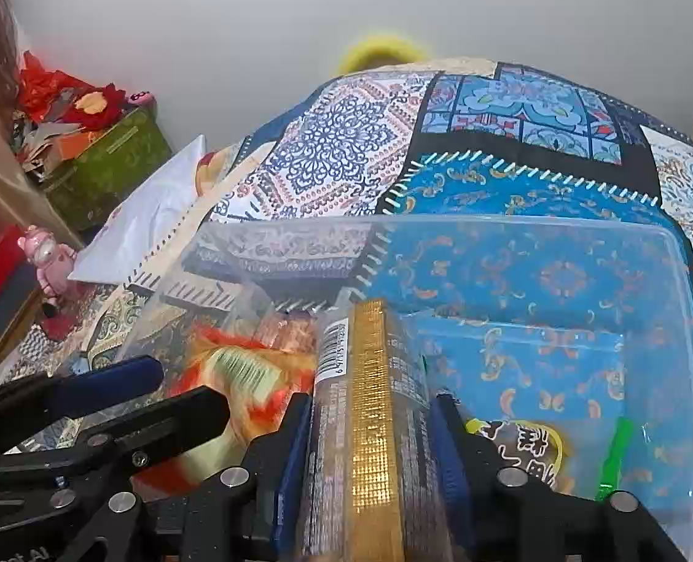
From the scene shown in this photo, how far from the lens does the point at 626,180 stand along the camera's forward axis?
250 millimetres

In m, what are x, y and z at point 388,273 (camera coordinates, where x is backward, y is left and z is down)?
(-0.245, -0.027, -0.005)

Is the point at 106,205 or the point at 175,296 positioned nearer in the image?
the point at 175,296

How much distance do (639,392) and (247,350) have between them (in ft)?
0.639

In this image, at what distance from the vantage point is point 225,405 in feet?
0.400

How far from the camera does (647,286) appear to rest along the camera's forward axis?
0.170 meters

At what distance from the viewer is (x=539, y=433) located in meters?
0.145

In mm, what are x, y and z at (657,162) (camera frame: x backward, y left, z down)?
(-250, -282, -119)

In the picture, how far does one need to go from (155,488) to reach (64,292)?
36.91 inches

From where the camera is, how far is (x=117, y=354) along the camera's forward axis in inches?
11.45

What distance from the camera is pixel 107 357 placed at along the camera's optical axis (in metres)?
0.288

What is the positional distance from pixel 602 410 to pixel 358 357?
4.96 inches

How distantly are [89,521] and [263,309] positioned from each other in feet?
0.684

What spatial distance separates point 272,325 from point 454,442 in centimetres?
15.9

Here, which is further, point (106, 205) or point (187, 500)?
point (106, 205)

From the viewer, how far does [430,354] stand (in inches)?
7.79

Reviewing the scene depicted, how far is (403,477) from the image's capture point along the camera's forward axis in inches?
3.19

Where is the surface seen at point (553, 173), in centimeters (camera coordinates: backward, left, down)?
(-26.9, -16.7, -9.1)

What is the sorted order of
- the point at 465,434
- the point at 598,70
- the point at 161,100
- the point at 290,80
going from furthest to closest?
the point at 161,100 > the point at 290,80 > the point at 598,70 > the point at 465,434

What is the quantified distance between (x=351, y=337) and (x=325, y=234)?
0.562 feet

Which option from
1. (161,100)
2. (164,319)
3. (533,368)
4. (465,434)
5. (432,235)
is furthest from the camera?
(161,100)

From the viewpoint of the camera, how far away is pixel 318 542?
0.232 ft

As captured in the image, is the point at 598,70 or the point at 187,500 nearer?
the point at 187,500
